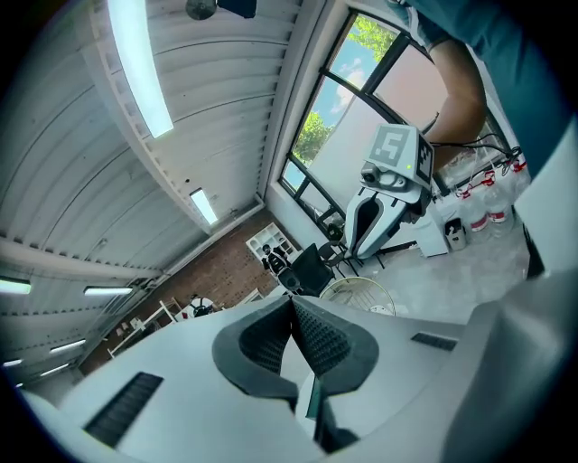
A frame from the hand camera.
<question>What depth would a depth sensor at the camera report for the surface at column 208, row 229? Report lengths in metres. Roughly is fine. Just the number.</question>
<answer>3.8</answer>
<question>What depth would a depth sensor at the camera report for the surface at column 321, row 255? Report lengths in metres. Roughly is fine. Just the number.</question>
<answer>3.3</answer>
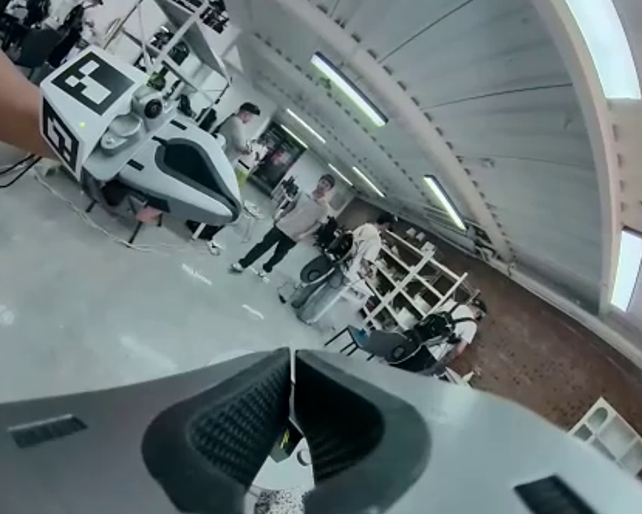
<question>What depth would a depth sensor at the camera report for the surface at column 87, row 228? Report lengths in metres. Roughly is fine. Just the number.</question>
<answer>1.6</answer>
<question>What depth would a depth sensor at the camera report for the surface at column 191, row 330? Report lengths in metres. Roughly is fine. Just the number.</question>
<answer>1.9</answer>
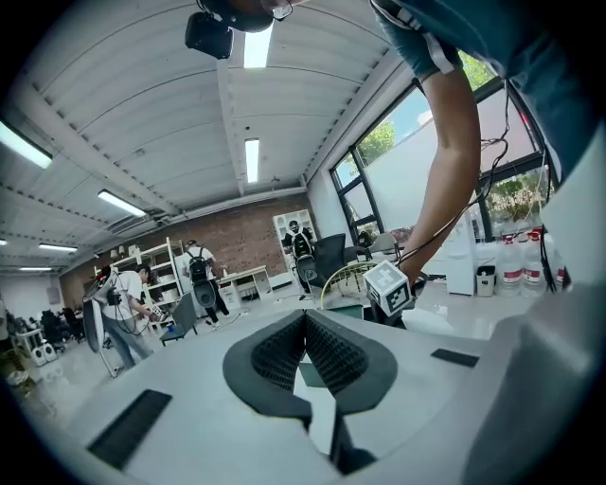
<question>What depth would a depth sensor at the camera report for the surface at column 362, row 168? Report lengths in metres. Roughly is fine. Just the number.</question>
<answer>3.1</answer>
<question>What depth would a depth sensor at the camera report for the surface at column 222, row 242? Report lengths in metres. Roughly is fine. Just the number.</question>
<answer>4.1</answer>
